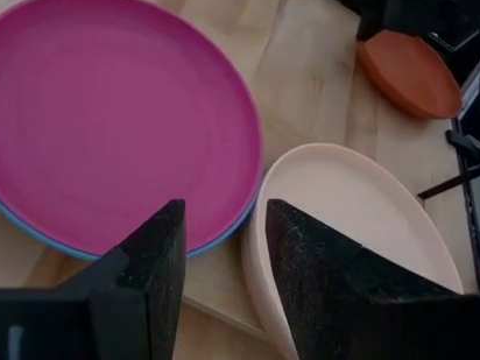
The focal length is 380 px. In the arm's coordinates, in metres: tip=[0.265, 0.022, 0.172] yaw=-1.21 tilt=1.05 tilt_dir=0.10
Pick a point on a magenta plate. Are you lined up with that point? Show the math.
Magenta plate: at (101, 115)
Going straight down, the gripper lands at: (96, 339)
Error right in the picture ~ -0.031 m
Error up in the picture ~ 0.125 m
Picture right, in the arm's axes = (cos(yaw), sin(yaw)) = (cos(-1.21), sin(-1.21)) = (0.353, -0.936)
Picture up, in the arm's axes = (-sin(yaw), cos(yaw)) = (0.936, 0.353)
Move = error right * picture right + error up * picture up = -0.031 * (0.353, -0.936) + 0.125 * (0.936, 0.353) = (0.106, 0.073) m
Target = tip + move = (0.265, 0.022) + (0.106, 0.073) = (0.371, 0.095) m
Length of the move = sqrt(0.106**2 + 0.073**2) = 0.129 m
Lined up (within 0.02 m)? 0.129 >= 0.02, so no
